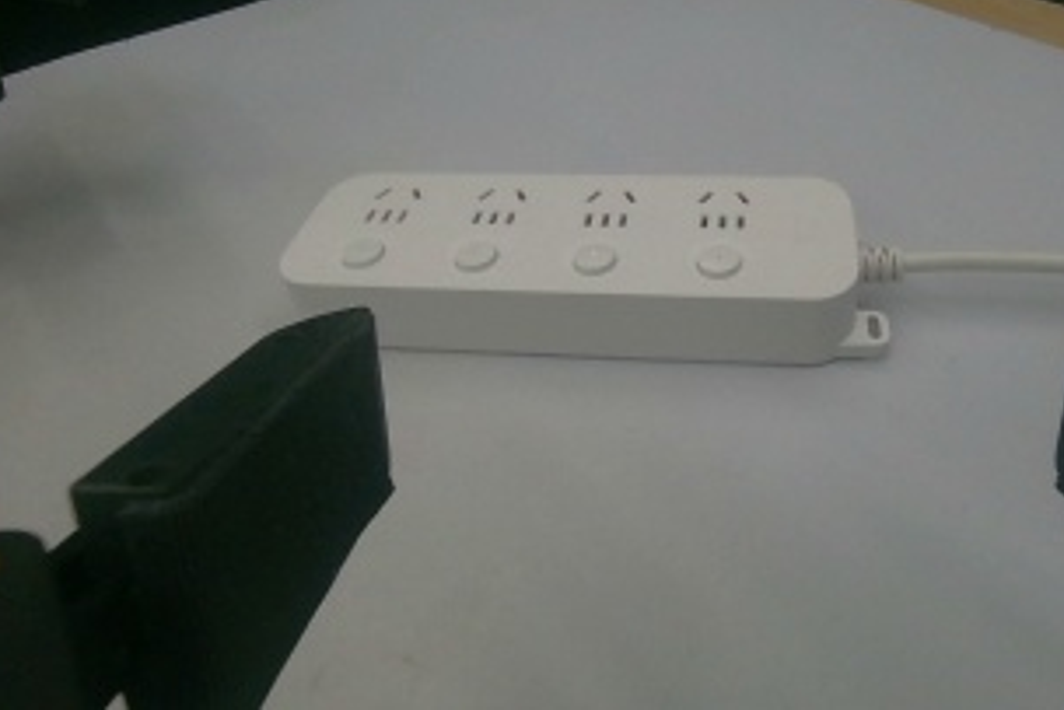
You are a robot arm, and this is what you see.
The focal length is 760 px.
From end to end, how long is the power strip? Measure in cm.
19.9 centimeters
